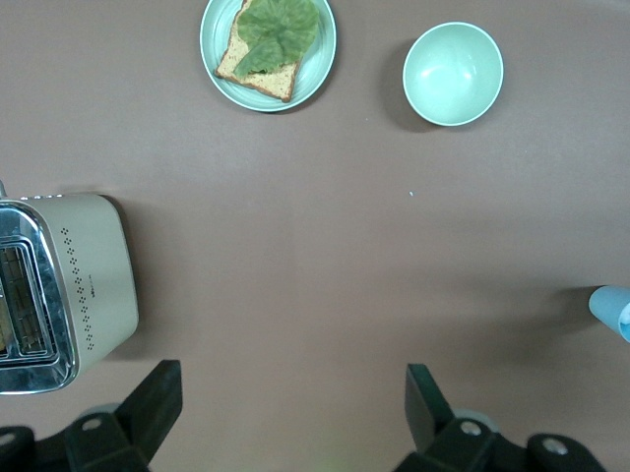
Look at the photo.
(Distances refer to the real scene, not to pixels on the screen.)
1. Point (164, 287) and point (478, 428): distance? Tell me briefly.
The distance from point (164, 287) to point (478, 428) is 61.7 centimetres.
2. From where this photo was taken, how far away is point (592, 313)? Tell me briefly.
Looking through the camera, point (592, 313) is about 61.7 centimetres away.
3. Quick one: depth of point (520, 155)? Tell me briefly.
Measured from the camera, point (520, 155) is 58.2 centimetres away.
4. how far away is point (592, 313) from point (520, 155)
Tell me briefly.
The Euclidean distance from point (520, 155) to point (592, 313) measures 28.6 centimetres.
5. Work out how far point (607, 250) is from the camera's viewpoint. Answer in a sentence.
From the viewpoint of this photo, point (607, 250) is 59.9 centimetres away.
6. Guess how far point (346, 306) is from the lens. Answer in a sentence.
From where the picture was taken, point (346, 306) is about 63.4 centimetres away.
